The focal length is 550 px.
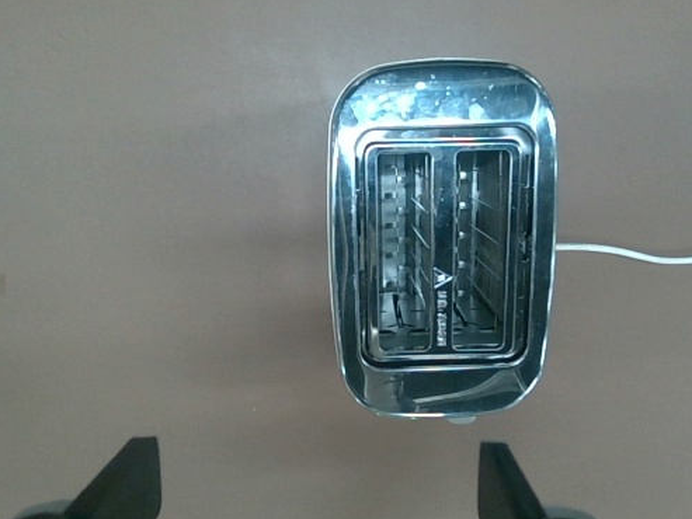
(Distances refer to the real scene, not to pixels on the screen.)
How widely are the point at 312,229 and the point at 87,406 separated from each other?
313 mm

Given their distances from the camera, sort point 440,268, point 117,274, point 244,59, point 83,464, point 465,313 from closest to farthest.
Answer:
point 440,268, point 465,313, point 244,59, point 117,274, point 83,464

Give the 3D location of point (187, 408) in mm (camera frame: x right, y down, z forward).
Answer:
(-172, 162, 593)

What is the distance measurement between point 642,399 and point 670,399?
0.031m

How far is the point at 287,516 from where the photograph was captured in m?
0.618

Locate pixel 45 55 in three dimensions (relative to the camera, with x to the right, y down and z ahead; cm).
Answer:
(-28.8, -19.6, 52.3)

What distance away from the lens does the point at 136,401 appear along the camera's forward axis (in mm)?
592

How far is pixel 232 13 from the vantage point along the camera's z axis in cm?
51.1

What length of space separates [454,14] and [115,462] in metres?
0.487

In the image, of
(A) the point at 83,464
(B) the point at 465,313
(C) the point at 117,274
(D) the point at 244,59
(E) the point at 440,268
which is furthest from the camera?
(A) the point at 83,464

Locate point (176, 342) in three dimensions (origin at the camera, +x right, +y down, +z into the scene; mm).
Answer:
(-179, 88, 578)

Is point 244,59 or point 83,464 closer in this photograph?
point 244,59

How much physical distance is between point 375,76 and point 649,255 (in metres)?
0.372

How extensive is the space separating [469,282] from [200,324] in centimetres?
28.5

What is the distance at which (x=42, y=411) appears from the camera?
595 millimetres

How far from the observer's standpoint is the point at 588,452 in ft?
1.952

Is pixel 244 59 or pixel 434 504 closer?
pixel 244 59

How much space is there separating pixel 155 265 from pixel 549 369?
0.429 meters

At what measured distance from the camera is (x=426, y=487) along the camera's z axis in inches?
23.92

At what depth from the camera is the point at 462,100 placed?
34.5 centimetres

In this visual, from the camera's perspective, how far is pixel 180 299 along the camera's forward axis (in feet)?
1.865

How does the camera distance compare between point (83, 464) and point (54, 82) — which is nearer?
point (54, 82)

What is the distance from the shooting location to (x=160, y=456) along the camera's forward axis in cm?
60.5
